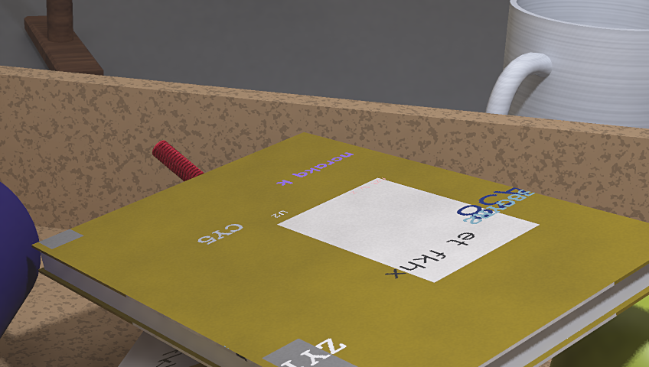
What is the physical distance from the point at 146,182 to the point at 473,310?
25.4 centimetres

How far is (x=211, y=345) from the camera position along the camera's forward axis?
321 millimetres

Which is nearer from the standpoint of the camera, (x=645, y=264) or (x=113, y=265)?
(x=645, y=264)

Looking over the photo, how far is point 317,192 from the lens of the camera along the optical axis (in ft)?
1.324

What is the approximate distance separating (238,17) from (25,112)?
0.478m

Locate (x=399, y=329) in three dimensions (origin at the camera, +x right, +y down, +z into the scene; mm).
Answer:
(20, 38, 306)

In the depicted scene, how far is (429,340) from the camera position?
0.981 feet

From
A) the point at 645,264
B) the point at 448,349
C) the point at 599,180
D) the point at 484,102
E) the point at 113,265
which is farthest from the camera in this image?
the point at 484,102

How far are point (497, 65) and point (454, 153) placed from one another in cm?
39.6

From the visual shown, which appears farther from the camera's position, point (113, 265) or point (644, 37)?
point (644, 37)

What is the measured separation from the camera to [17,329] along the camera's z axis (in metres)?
0.454

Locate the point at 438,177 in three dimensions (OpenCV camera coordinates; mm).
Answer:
(39, -2, 399)

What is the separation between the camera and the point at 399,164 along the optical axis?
16.38 inches

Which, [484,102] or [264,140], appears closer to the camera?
[264,140]

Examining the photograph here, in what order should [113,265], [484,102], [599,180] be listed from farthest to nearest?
[484,102] > [599,180] > [113,265]

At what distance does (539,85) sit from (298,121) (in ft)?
0.374

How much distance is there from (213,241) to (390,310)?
8.2cm

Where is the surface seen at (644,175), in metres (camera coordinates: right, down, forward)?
(0.133, -0.003, 0.488)

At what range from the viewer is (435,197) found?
0.384 meters

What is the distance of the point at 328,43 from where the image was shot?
91.8 cm

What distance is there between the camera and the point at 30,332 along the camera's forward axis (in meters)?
0.453

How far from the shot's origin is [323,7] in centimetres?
104.4

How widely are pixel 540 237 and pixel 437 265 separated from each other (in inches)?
1.29
